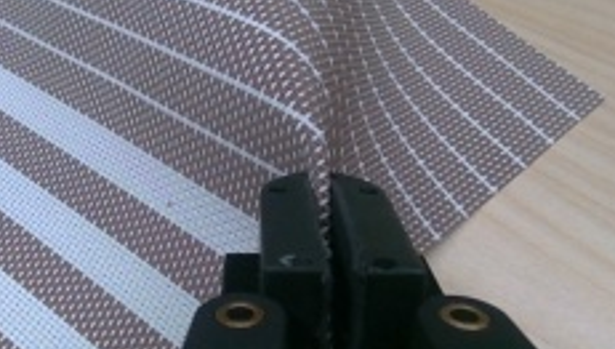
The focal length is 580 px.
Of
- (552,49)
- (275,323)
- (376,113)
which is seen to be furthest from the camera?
(552,49)

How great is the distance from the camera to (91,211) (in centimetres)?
14.9

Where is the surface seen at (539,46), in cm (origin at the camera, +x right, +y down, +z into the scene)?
(7.5, -4.2, 19.5)

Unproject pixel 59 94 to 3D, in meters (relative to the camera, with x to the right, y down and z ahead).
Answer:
(-0.074, -0.024, 0.168)

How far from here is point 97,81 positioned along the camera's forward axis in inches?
6.55

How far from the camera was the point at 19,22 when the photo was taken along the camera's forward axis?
0.18m

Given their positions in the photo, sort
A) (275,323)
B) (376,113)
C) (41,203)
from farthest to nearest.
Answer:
1. (376,113)
2. (41,203)
3. (275,323)

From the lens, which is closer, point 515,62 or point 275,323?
point 275,323

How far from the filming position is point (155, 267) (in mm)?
135

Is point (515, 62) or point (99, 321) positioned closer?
point (99, 321)

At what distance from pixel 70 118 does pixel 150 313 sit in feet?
0.23

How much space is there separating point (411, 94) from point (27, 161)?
115 millimetres

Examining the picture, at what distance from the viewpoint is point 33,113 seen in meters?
0.17

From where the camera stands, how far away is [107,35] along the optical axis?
16.8cm

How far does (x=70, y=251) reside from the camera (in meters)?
0.14

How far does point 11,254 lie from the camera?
0.14 metres

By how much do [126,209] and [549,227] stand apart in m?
0.11

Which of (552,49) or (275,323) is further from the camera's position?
(552,49)

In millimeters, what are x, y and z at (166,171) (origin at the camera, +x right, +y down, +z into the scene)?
(-38, -1, 154)

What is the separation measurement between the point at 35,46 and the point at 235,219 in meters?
0.09

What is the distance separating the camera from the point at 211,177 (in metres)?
0.15

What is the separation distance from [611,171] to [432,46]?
0.06 meters

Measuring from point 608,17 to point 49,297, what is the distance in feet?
0.64
